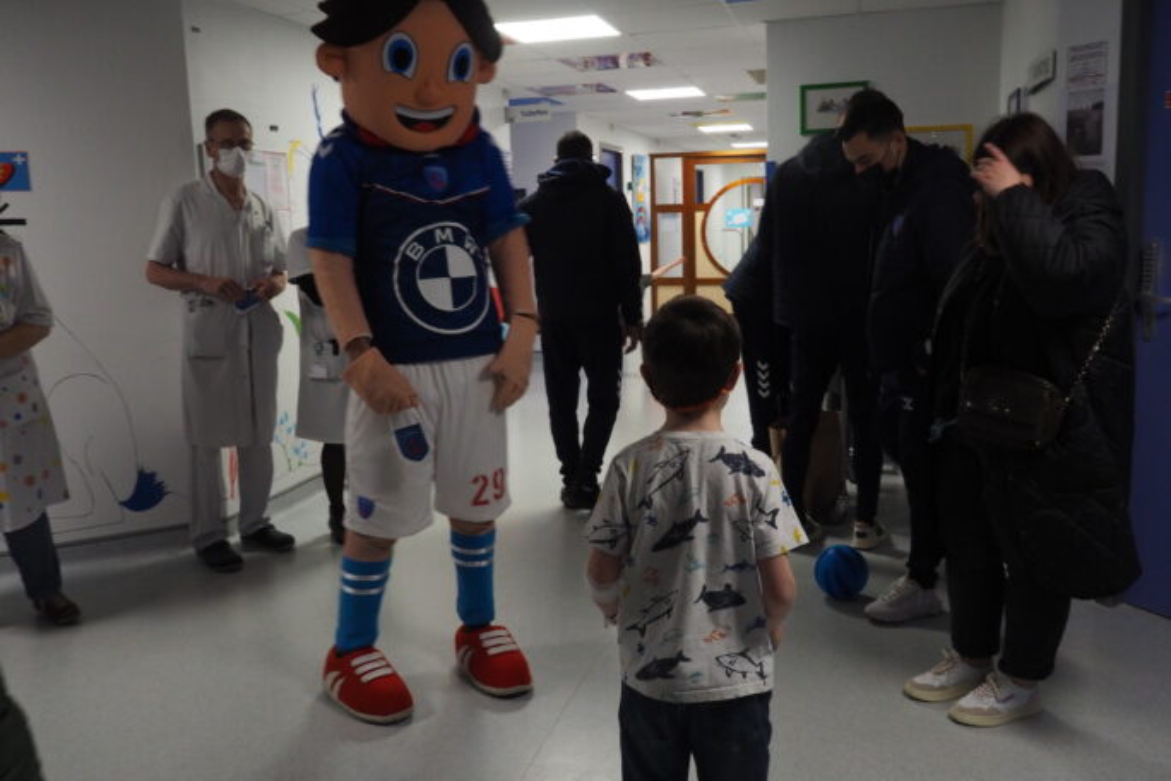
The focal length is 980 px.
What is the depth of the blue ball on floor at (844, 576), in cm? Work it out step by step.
Opposite edges: (841, 543), (841, 601)
Actual size ≈ 17.2 cm
Apparent size = 601 - 543 = 58 px
Distance = focal length · actual size / apparent size = 980 · 17.2 / 58 = 290.6 cm
